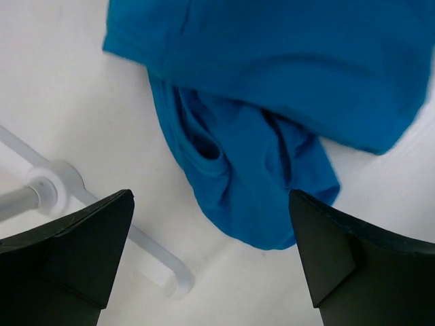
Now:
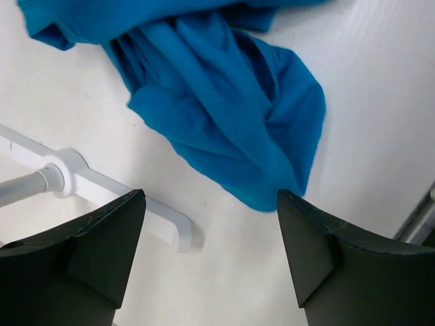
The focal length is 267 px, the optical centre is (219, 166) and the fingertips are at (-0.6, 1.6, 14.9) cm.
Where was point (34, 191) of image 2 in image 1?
[25, 208]
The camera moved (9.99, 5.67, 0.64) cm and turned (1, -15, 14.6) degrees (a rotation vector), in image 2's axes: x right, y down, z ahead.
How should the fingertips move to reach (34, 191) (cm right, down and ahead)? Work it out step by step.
Same point in image 1: (25, 208)
Lens distortion: small
Corrected for the turn = (25, 208) rotated by (-1, 15, -14.6) degrees = (130, 241)
Disparity in x = 130 - 34 = 96 px
Pixels from centre = 130 - 219 = -89 px
Depth = (focal length * move right - pixels from centre * move ahead) / disparity = (267 * 9.99 - (-89) * 0.64) / 96 = (2667.33 - (-56.96)) / 96 = 2724.29 / 96 = 28.4 cm
Right of the camera ≈ -20.0 cm
Down from the camera ≈ 2.7 cm
Offset = (right, down, depth) - fingertips = (-20.0, 2.7, 28.4) - (-0.6, 1.6, 14.9) = (-19.4, 1.1, 13.5) cm
If I closed now, would that point be between the fingertips? no
